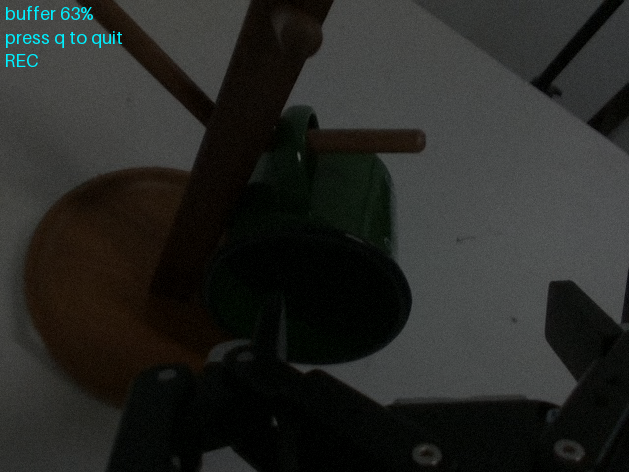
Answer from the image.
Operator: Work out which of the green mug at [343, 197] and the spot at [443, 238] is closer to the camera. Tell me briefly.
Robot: Pretty sure it's the green mug at [343, 197].
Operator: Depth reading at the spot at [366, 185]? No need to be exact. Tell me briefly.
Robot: I'd estimate 26 centimetres.
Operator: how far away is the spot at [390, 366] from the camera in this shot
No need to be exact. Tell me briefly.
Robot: It's 37 centimetres away.
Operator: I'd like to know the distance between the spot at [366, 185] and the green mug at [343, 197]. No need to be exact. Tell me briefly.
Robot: 2 centimetres or so.
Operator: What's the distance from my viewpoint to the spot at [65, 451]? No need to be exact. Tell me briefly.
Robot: The camera is 26 centimetres from the spot at [65, 451].
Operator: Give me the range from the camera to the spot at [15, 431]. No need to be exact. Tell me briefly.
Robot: That's 26 centimetres.
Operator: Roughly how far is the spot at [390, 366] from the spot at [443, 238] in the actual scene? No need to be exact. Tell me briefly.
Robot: I get 13 centimetres.
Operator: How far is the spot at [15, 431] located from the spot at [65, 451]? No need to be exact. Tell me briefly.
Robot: Close to 2 centimetres.
